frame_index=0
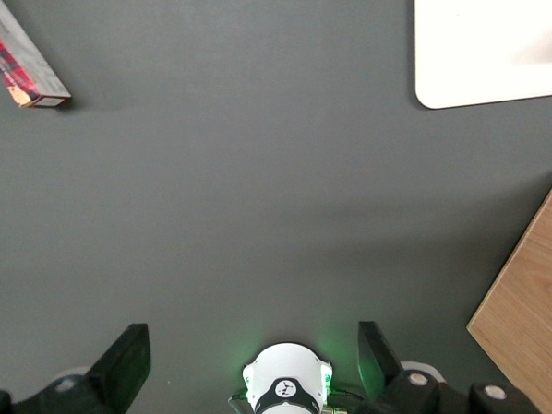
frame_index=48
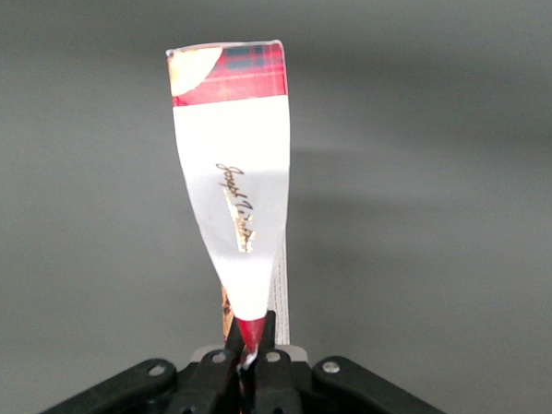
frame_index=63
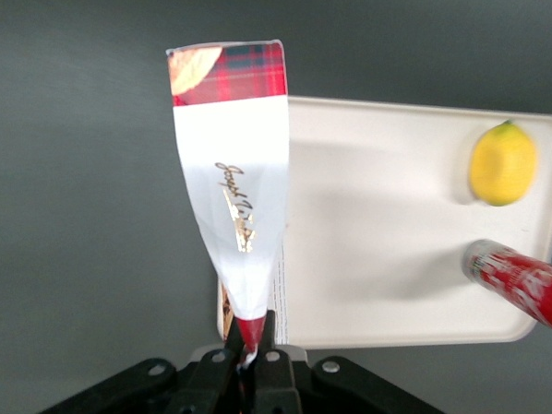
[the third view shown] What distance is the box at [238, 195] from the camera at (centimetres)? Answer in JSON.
{"estimate_cm": 12.4}
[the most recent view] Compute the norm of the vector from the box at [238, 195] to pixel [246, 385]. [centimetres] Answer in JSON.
{"estimate_cm": 6.6}
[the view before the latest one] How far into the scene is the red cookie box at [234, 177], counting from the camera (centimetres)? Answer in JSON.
{"estimate_cm": 12.7}
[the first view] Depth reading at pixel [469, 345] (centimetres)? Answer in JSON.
{"estimate_cm": 72.3}
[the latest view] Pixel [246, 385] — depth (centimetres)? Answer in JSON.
{"estimate_cm": 12.4}
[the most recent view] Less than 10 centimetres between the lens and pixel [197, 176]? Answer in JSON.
{"estimate": false}
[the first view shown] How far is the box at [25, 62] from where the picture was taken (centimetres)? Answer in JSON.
{"estimate_cm": 53.1}
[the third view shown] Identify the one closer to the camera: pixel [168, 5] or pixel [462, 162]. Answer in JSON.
{"estimate": "pixel [168, 5]"}
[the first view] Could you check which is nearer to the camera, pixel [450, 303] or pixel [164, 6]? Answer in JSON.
{"estimate": "pixel [164, 6]"}
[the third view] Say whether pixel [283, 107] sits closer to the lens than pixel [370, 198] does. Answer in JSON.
{"estimate": true}
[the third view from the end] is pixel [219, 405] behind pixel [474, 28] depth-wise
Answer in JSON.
{"estimate": true}
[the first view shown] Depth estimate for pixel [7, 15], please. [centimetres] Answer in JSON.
{"estimate_cm": 55.8}
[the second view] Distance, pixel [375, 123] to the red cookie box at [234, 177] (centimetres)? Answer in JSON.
{"estimate_cm": 32.9}
